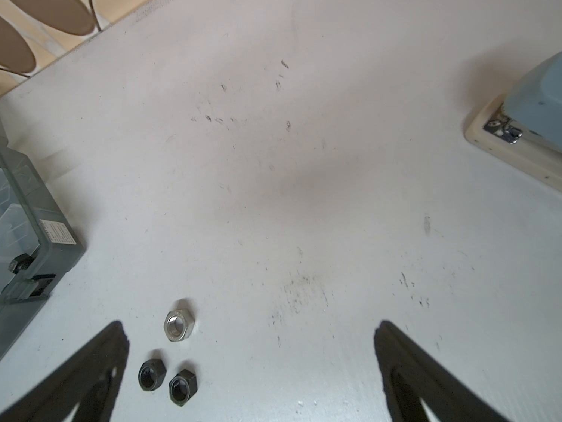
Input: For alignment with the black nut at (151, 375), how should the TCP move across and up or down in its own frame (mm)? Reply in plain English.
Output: Aligning the claw with the black nut at (151, 375) in the end effector's frame takes 91 mm to the left and 155 mm down.
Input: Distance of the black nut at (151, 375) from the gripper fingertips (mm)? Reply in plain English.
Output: The straight-line distance between the gripper tips and the black nut at (151, 375) is 195 mm.
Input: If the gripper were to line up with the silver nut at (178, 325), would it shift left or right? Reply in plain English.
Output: Horizontally, the silver nut at (178, 325) is offset from the gripper to the left.
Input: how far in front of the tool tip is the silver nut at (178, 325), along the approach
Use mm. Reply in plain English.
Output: The silver nut at (178, 325) lies ahead of the gripper tips, along the gripper axis, by 98 mm.
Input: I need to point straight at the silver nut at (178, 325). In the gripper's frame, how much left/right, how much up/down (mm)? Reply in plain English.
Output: To center the silver nut at (178, 325) on the tool axis, the gripper moves 67 mm to the left and 122 mm down.
